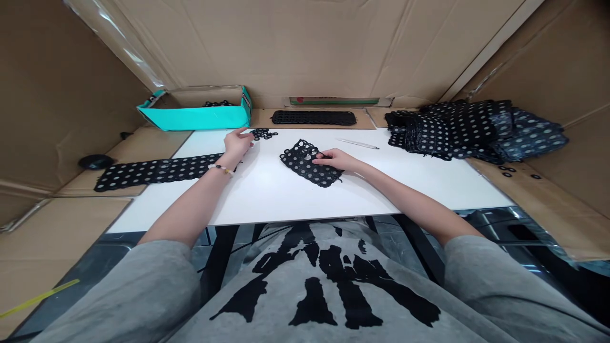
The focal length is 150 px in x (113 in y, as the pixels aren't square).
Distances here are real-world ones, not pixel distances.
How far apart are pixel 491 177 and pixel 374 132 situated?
36.5 centimetres

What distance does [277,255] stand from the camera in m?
0.303

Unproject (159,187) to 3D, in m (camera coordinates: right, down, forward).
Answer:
(-0.354, 0.056, 0.361)

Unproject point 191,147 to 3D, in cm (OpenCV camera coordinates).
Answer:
(-36.3, -8.9, 46.8)

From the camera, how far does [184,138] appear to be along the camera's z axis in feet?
1.623

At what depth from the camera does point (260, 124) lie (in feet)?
1.846

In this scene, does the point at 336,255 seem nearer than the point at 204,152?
Yes

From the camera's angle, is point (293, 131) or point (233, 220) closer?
point (233, 220)

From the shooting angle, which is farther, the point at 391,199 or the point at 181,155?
the point at 181,155

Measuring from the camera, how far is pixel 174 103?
0.567 m

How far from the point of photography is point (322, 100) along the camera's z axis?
2.205 ft

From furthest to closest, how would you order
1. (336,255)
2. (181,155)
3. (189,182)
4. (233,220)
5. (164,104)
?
1. (164,104)
2. (181,155)
3. (189,182)
4. (233,220)
5. (336,255)

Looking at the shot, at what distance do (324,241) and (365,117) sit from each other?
594mm

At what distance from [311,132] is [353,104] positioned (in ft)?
1.149

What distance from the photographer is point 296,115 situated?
23.15 inches

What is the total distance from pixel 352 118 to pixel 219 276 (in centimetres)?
72.1

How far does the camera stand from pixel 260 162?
434 millimetres

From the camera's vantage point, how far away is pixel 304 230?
372mm

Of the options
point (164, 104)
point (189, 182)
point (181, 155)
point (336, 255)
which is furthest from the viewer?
point (164, 104)

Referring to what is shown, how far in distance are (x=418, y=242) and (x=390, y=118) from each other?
562mm

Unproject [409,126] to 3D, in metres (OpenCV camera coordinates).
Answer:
(0.321, -0.186, 0.498)

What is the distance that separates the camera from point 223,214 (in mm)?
324

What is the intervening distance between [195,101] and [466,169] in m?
0.955
